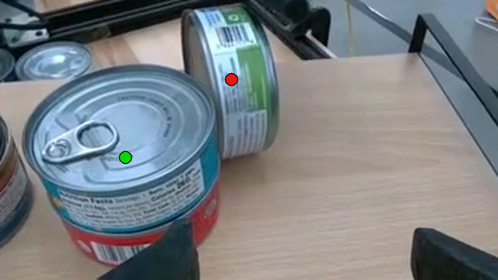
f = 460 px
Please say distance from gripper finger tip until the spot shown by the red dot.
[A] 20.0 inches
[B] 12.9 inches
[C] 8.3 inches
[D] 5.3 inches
D
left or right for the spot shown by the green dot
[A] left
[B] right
A
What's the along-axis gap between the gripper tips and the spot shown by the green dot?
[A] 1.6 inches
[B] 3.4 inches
B
